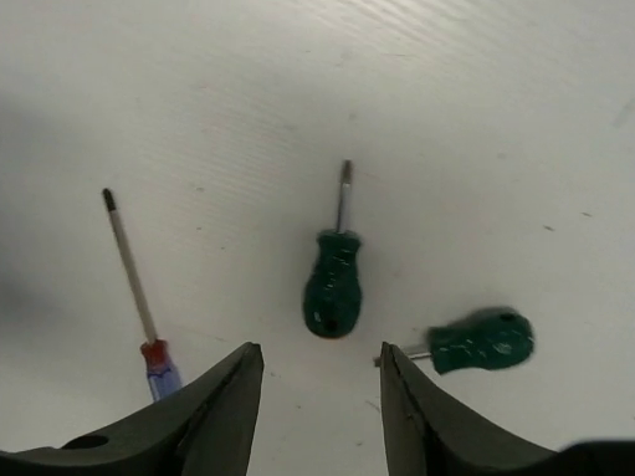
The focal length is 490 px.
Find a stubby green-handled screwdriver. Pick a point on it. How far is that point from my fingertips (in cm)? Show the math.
Where the fingertips would meet: at (320, 353), depth ≈ 14.9 cm
Stubby green-handled screwdriver: at (493, 341), depth ≈ 28.3 cm
Forward = object depth − fingertip depth = 28.3 − 14.9 = 13.4 cm
Right of the fingertips ≈ 9.5 cm
Down from the fingertips ≈ 0.8 cm
Total distance = √(forward² + right² + down²) = √(13.4² + 9.5² + 0.8²) = 16.4 cm
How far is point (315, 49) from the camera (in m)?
0.23
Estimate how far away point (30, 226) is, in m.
0.28
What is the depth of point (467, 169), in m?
0.26
